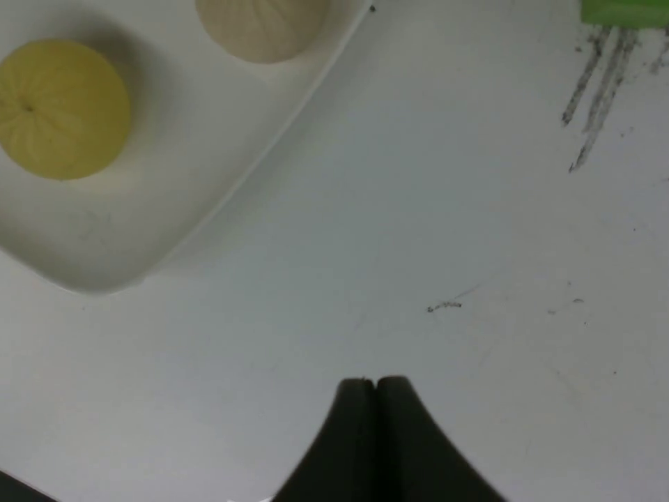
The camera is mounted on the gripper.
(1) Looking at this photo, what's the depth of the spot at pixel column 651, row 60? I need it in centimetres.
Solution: Roughly 27.3 centimetres.
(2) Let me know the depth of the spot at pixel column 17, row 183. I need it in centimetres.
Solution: It's roughly 28.7 centimetres from the lens.
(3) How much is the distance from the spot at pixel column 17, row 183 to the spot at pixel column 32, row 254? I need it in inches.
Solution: They're about 1.3 inches apart.
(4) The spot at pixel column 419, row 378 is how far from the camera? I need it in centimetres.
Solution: It's roughly 29.9 centimetres from the lens.
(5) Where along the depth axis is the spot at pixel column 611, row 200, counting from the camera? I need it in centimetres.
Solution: I'd say 28.3 centimetres.
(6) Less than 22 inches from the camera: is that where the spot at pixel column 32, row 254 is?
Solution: Yes.
